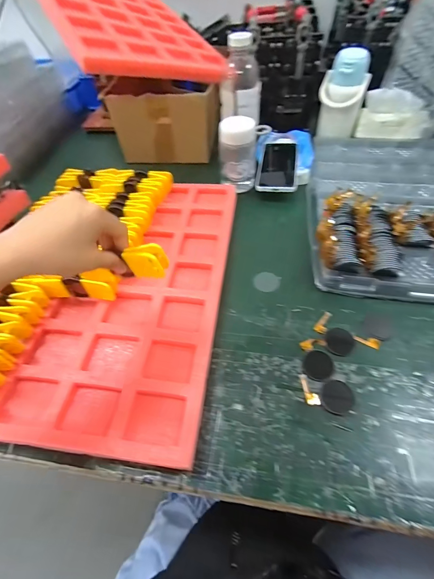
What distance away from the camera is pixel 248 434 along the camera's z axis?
0.332 m

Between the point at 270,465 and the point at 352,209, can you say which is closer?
the point at 270,465

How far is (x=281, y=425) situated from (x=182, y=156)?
0.613 metres

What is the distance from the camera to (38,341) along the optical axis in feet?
1.317

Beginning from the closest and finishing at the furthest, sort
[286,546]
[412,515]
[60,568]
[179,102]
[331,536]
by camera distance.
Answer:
[412,515], [286,546], [331,536], [179,102], [60,568]

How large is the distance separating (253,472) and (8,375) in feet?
1.029

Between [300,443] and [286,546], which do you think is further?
[286,546]

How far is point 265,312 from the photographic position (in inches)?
16.83

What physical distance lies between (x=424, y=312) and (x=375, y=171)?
13.67 inches

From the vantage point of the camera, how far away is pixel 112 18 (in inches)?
22.76

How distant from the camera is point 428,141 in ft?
2.097

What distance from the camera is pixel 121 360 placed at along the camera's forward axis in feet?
1.235

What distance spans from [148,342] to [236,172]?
379 mm

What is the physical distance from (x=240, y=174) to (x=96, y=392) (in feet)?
1.498

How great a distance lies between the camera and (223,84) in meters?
0.580

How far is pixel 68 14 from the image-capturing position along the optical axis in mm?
514

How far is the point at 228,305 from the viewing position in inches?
17.24

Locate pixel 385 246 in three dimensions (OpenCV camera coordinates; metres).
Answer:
(0.253, -0.065, 0.436)

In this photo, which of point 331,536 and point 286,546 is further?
point 331,536

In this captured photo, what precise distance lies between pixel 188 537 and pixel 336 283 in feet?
1.391

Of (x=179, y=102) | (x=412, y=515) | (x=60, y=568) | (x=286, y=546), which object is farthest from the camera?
(x=60, y=568)

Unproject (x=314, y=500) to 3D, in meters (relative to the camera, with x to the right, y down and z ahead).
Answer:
(0.098, 0.213, 0.291)

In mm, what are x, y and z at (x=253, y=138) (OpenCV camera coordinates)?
(69, -288, 552)
